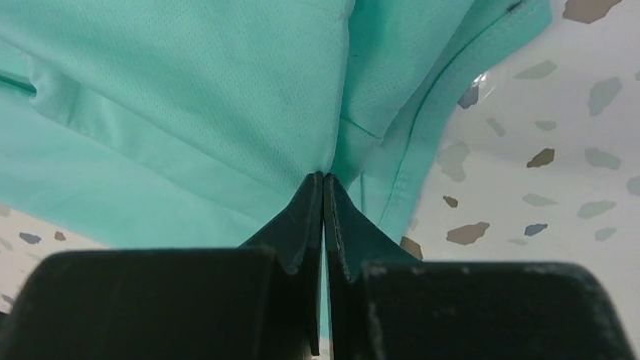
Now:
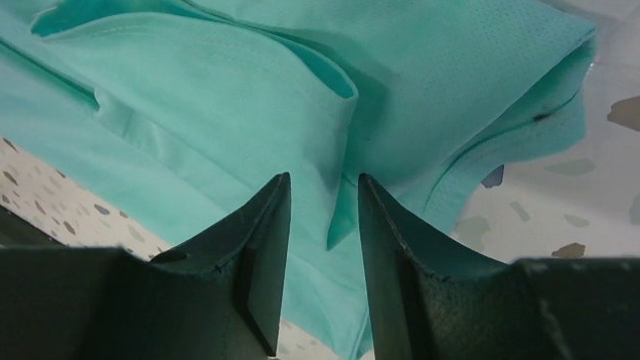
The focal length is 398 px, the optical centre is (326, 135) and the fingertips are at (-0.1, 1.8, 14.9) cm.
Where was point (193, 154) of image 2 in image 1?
[154, 132]
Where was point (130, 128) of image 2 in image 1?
[76, 112]
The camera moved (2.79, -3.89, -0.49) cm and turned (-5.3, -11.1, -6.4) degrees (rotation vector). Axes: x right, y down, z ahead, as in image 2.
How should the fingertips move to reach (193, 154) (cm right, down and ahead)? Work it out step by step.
In image 1: (154, 132)
Lens distortion: small
Without the rotation = (154, 132) rotated by (5.3, 11.1, 6.4) degrees = (242, 82)
Parallax in y = 82 - 154 = -72 px
Pixels from centre = 82 - 135 = -53 px
Depth = (focal length * move down - pixels from centre * move ahead) / parallax = (398 * (-3.89) - (-53) * (-0.49)) / (-72) = (-1548.22 - 25.97) / (-72) = -1574.19 / (-72) = 21.9 cm
Right of the camera = (x - centre x) * depth / focal length = (193 - 326) * 21.9 / 398 = -7.3 cm
Down from the camera = (y - centre y) * depth / focal length = (154 - 135) * 21.9 / 398 = 1.0 cm
From the fingertips = (right, down, depth) - fingertips = (-7.3, 1.0, 21.9) - (-0.1, 1.8, 14.9) = (-7.2, -0.8, 7.0) cm
If I closed now, would that point be between the fingertips? no
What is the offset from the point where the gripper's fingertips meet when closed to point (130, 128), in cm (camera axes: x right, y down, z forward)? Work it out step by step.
In image 1: (76, 112)
Lens distortion: small
Without the rotation = (76, 112) rotated by (5.3, 11.1, 6.4) degrees = (176, 57)
Parallax in y = 57 - 128 = -71 px
Pixels from centre = 57 - 135 = -78 px
Depth = (focal length * move down - pixels from centre * move ahead) / parallax = (398 * (-3.89) - (-78) * (-0.49)) / (-71) = (-1548.22 - 38.22) / (-71) = -1586.44 / (-71) = 22.3 cm
Right of the camera ~ -11.2 cm
Down from the camera ~ -0.4 cm
From the fingertips = (right, down, depth) - fingertips = (-11.2, -0.4, 22.3) - (-0.1, 1.8, 14.9) = (-11.1, -2.2, 7.4) cm
If I closed now, would that point be between the fingertips? no
